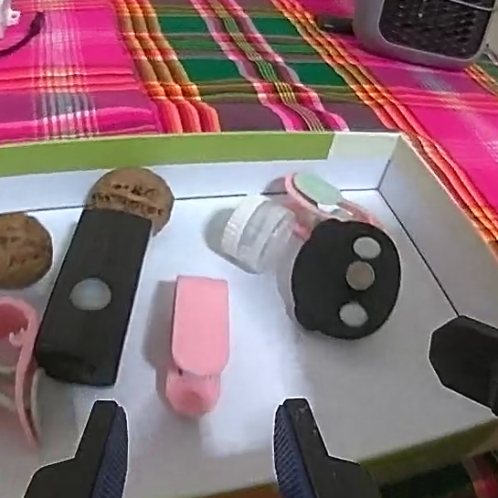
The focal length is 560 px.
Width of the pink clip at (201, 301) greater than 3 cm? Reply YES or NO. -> NO.
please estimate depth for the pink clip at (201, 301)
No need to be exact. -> Approximately 0.18 m.
